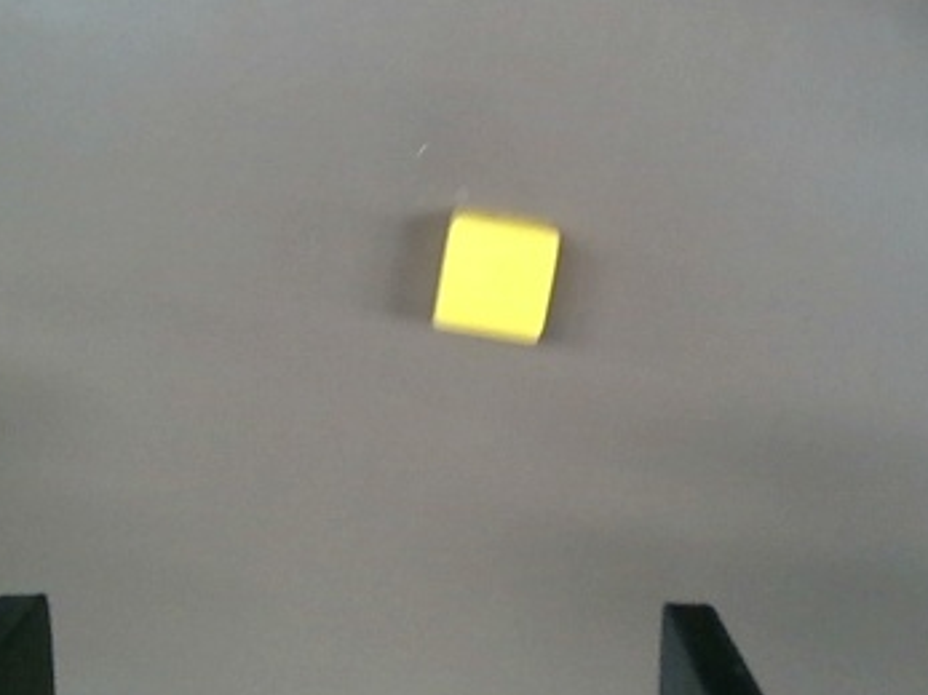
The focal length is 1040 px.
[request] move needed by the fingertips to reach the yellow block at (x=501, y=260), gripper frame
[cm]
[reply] Right by 4.4 cm, then up by 2.1 cm, then forward by 30.8 cm
